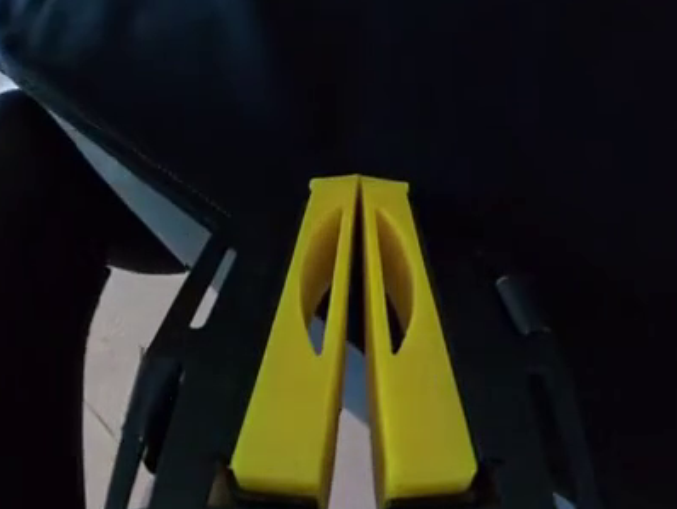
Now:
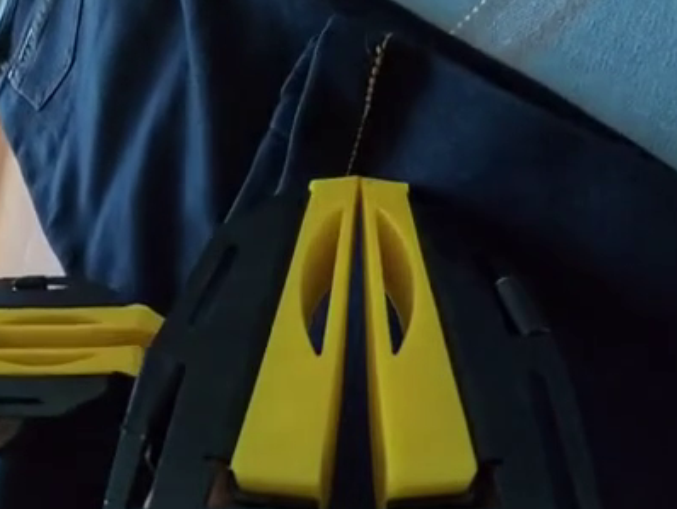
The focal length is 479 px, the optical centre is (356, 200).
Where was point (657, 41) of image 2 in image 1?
out of view
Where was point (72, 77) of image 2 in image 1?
out of view
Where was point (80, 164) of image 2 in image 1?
out of view
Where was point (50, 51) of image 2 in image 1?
out of view
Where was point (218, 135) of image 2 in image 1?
out of view
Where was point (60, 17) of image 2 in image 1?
out of view
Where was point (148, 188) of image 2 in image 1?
out of view
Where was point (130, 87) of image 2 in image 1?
out of view
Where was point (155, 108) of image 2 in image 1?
out of view
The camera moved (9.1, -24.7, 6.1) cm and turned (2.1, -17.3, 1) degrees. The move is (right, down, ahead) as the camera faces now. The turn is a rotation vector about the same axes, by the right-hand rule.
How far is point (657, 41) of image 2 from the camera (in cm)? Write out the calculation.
Match in image 1: out of view, so can't triangulate
Estimated depth ≈ 24.8 cm
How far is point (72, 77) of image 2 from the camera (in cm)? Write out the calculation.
Match in image 1: out of view, so can't triangulate
Estimated depth ≈ 67.5 cm
